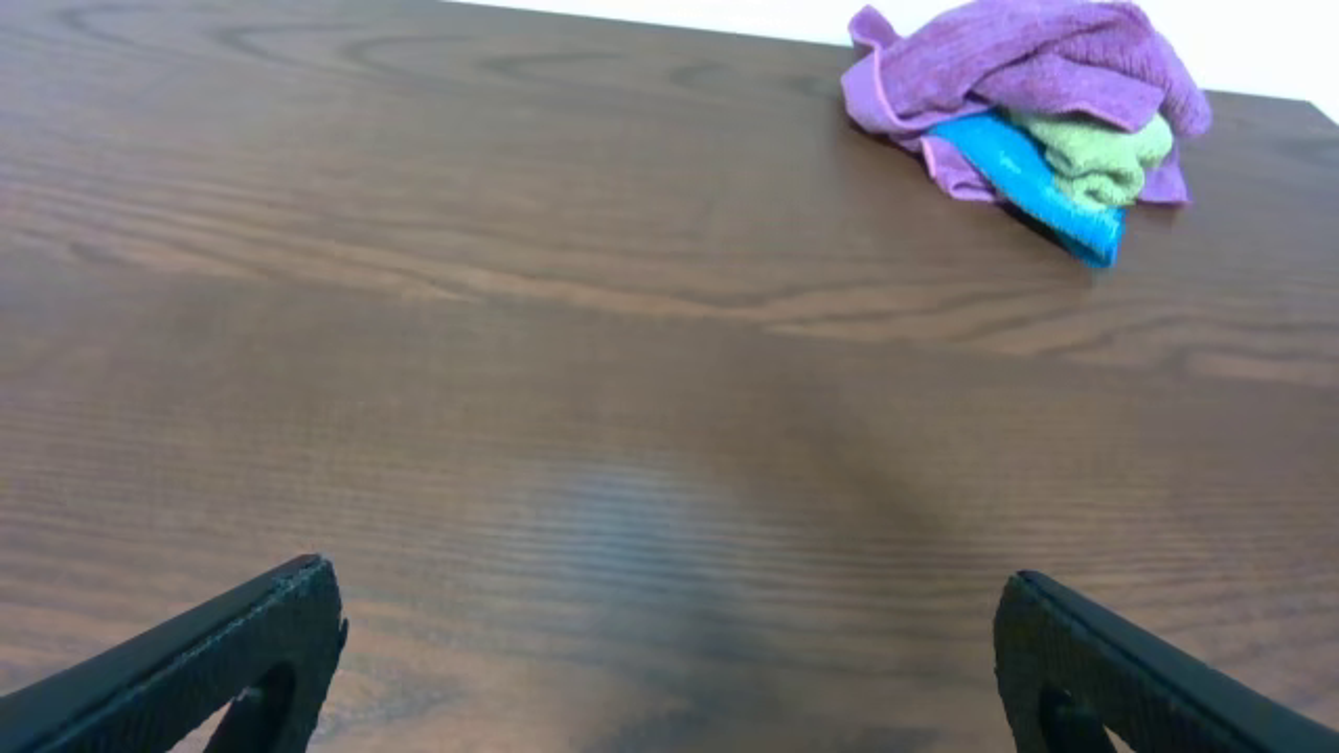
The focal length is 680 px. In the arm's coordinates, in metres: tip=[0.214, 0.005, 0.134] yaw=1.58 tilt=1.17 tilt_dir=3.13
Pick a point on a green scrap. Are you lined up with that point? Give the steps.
Green scrap: at (1099, 153)
Where the gripper would land if lowered vertically: below the picture
Error right in the picture: about 0.254 m
Error up in the picture: about 0.320 m
Picture right, in the arm's axes = (cos(yaw), sin(yaw)) = (cos(1.58), sin(1.58)) = (-0.009, 1.000)
Picture up, in the arm's axes = (-sin(yaw), cos(yaw)) = (-1.000, -0.009)
Move = error right * picture right + error up * picture up = 0.254 * (-0.009, 1.000) + 0.320 * (-1.000, -0.009) = (-0.322, 0.251) m
Goal = tip + move = (0.214, 0.005) + (-0.322, 0.251) = (-0.108, 0.256) m
Length of the move = sqrt((-0.322)^2 + 0.251^2) = 0.408 m
Lined up (within 0.02 m)? 0.408 >= 0.02, so no
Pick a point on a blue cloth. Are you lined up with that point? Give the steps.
Blue cloth: at (1024, 189)
Where the gripper would land if lowered vertically: below the picture
Error right in the picture: about 0.219 m
Error up in the picture: about 0.317 m
Picture right, in the arm's axes = (cos(yaw), sin(yaw)) = (cos(1.58), sin(1.58)) = (-0.009, 1.000)
Picture up, in the arm's axes = (-sin(yaw), cos(yaw)) = (-1.000, -0.009)
Move = error right * picture right + error up * picture up = 0.219 * (-0.009, 1.000) + 0.317 * (-1.000, -0.009) = (-0.319, 0.216) m
Goal = tip + move = (0.214, 0.005) + (-0.319, 0.216) = (-0.105, 0.221) m
Length of the move = sqrt((-0.319)^2 + 0.216^2) = 0.385 m
Lined up (within 0.02 m)? 0.385 >= 0.02, so no
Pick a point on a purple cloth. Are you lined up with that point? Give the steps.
Purple cloth: at (1024, 61)
Where the gripper would land if lowered vertically: below the picture
Error right in the picture: about 0.214 m
Error up in the picture: about 0.370 m
Picture right, in the arm's axes = (cos(yaw), sin(yaw)) = (cos(1.58), sin(1.58)) = (-0.009, 1.000)
Picture up, in the arm's axes = (-sin(yaw), cos(yaw)) = (-1.000, -0.009)
Move = error right * picture right + error up * picture up = 0.214 * (-0.009, 1.000) + 0.370 * (-1.000, -0.009) = (-0.372, 0.211) m
Goal = tip + move = (0.214, 0.005) + (-0.372, 0.211) = (-0.158, 0.216) m
Length of the move = sqrt((-0.372)^2 + 0.211^2) = 0.428 m
Lined up (within 0.02 m)? 0.428 >= 0.02, so no
